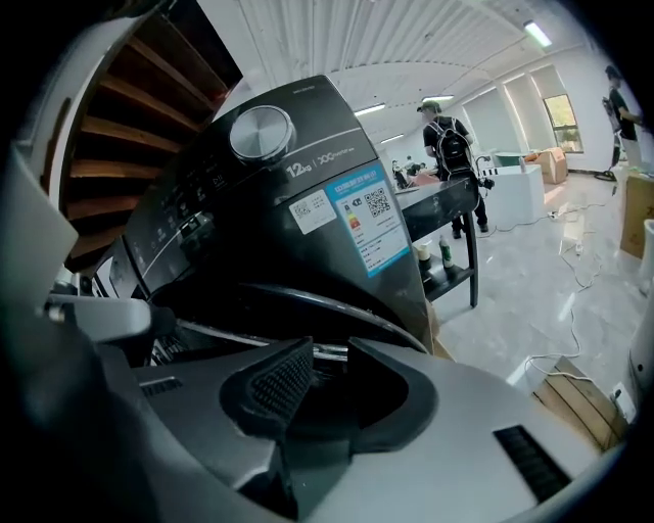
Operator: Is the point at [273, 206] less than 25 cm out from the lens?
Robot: yes
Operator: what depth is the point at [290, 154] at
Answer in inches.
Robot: The point at [290, 154] sits about 5.2 in away.
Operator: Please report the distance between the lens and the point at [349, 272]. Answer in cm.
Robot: 17.1 cm or so.
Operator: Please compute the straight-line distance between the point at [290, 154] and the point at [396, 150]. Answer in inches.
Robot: Roughly 257.7 in.
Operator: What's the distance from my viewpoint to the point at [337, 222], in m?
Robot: 0.155 m, roughly.
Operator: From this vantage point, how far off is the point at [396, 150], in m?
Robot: The point at [396, 150] sits about 4.660 m away.
